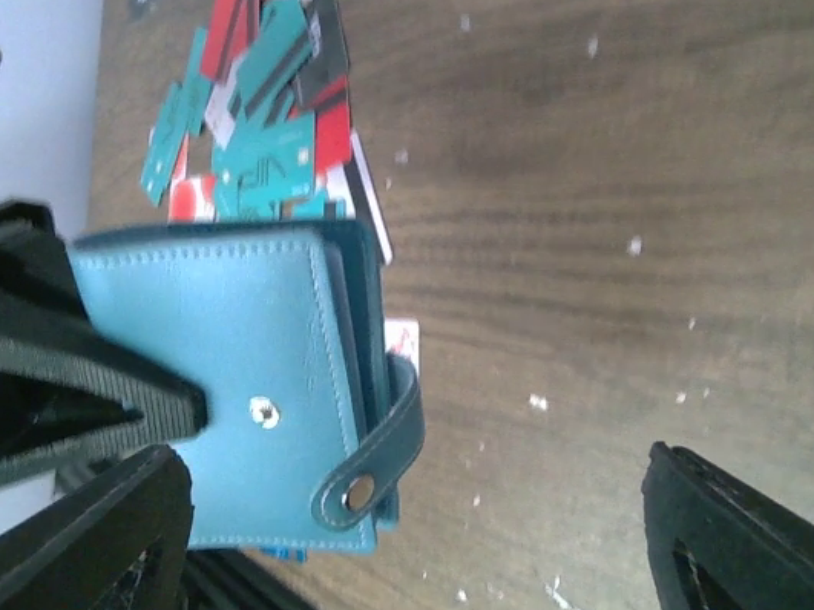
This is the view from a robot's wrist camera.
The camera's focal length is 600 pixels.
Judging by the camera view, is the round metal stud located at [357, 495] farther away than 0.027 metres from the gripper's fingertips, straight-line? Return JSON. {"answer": true}
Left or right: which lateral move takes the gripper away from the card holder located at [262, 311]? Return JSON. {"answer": "right"}
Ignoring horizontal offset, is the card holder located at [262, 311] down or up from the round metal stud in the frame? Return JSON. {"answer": "up"}
